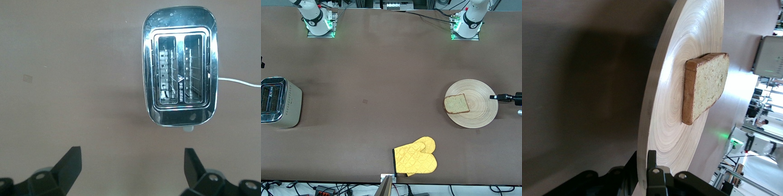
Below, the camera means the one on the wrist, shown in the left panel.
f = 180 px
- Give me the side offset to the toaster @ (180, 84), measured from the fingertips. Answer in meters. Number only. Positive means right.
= +0.084
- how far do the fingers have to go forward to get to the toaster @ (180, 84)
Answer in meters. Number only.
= 0.204
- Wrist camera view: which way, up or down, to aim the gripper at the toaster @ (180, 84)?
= up
